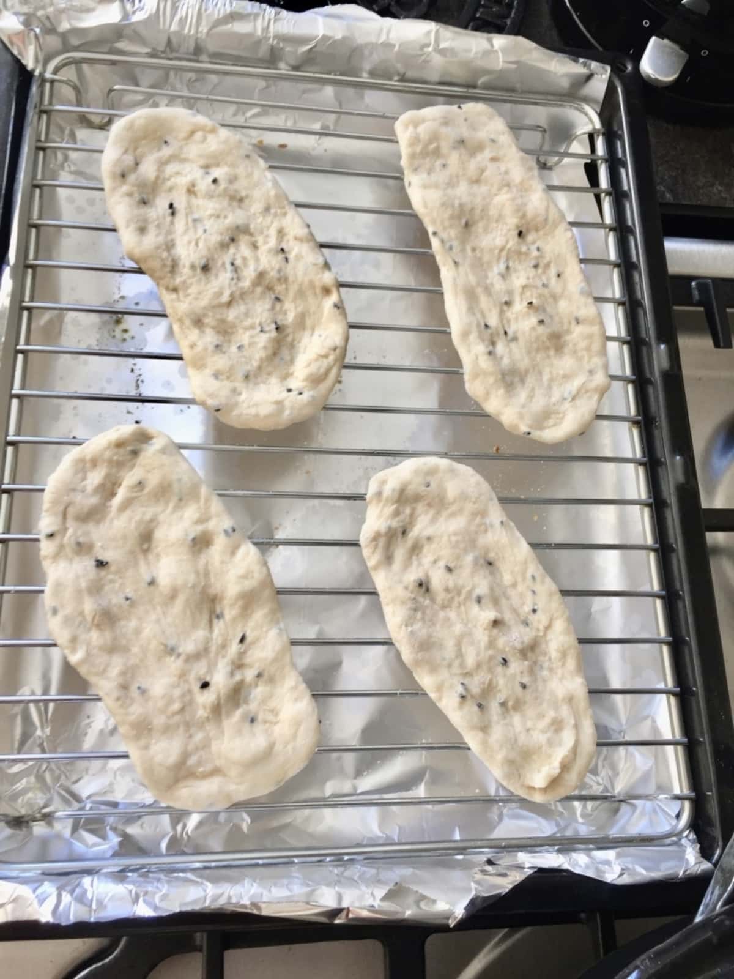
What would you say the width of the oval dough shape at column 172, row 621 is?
roughly 0.096 metres
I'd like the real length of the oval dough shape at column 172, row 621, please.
roughly 0.175 metres
